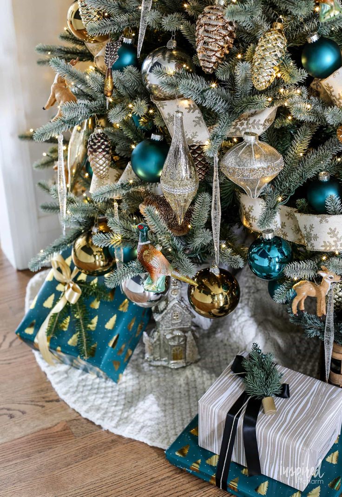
I'm wondering whether the clear icicle ornament at (179, 172) is less wide than 0.04 m.
A: No
B: Yes
Answer: A
Report the longest visible dimension of the clear icicle ornament at (179, 172).
A: 0.37 m
B: 0.22 m
Answer: B
Quick check: width of the teal wrapped gift at (101, 328)?
A: 0.09 m
B: 0.48 m
C: 0.15 m
D: 0.27 m
Answer: D
I need the width of the cream wired ribbon at (65, 298).
A: 0.04 m
B: 0.06 m
C: 0.09 m
D: 0.13 m
Answer: A
